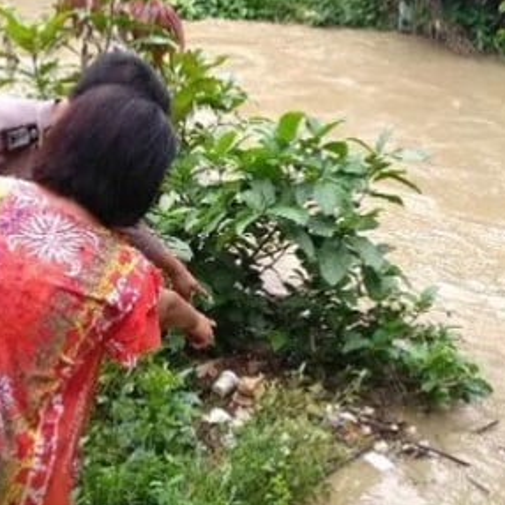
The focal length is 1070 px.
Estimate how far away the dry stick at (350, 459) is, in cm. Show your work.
Endpoints: (325, 473), (376, 442)
Real size: about 22.1 cm
Apparent size = sqrt((376 - 325)^2 + (473 - 442)^2) = 60 px
Distance from the camera = focal length * real size / apparent size = 1070 * 22.1 / 60 = 394.1 cm
